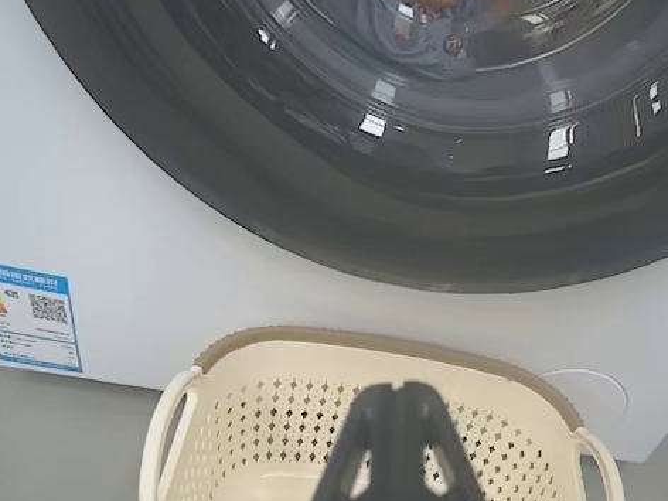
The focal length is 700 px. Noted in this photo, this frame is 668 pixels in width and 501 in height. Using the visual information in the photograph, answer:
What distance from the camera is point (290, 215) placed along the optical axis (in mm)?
405

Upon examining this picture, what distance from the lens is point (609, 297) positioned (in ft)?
1.549

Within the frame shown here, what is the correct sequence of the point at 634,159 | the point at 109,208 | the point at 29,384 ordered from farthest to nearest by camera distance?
the point at 29,384 > the point at 109,208 > the point at 634,159

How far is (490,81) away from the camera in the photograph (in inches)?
16.07

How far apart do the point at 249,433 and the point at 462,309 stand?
193mm

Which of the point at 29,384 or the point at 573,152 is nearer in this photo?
the point at 573,152

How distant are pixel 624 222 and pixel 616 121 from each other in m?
0.059

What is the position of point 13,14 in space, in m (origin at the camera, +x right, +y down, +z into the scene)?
(-0.170, -0.126, 0.395)

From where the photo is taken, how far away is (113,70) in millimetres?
372

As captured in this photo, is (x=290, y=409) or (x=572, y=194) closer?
(x=572, y=194)

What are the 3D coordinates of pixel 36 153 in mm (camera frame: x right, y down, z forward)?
(-181, -59, 451)

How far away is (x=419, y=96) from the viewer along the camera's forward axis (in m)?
0.411

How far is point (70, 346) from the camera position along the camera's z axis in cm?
56.3

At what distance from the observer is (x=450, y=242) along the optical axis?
0.398 metres

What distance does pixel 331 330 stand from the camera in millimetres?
505

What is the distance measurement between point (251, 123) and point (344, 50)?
0.230 feet

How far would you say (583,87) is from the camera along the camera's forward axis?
1.292ft

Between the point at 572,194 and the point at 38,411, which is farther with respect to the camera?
the point at 38,411

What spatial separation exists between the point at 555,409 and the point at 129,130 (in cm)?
34.2

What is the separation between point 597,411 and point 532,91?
0.289m

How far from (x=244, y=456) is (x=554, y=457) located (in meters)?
0.242

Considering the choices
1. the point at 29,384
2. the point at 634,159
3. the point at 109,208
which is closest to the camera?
the point at 634,159

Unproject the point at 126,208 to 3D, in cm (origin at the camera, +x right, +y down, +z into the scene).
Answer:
(-13.2, -2.6, 47.0)
